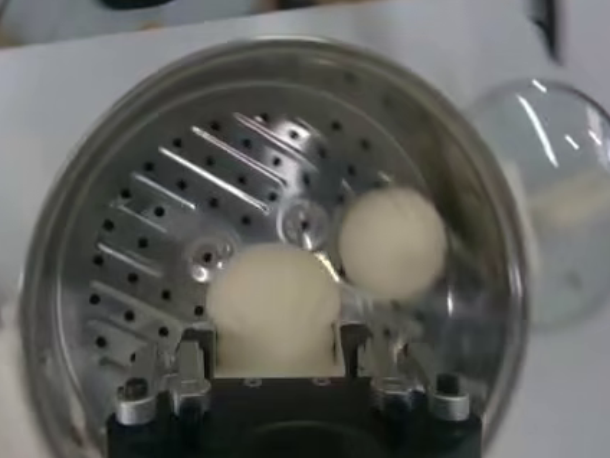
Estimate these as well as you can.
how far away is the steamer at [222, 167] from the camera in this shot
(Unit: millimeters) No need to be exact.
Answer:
319 mm
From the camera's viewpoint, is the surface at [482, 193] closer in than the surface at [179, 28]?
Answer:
Yep
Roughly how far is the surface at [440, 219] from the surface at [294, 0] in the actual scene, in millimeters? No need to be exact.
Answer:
1044 mm
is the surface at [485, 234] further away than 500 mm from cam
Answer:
Nope
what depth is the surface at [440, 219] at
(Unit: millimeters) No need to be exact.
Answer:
365 mm
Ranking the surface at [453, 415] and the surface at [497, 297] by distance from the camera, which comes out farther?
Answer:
The surface at [497, 297]
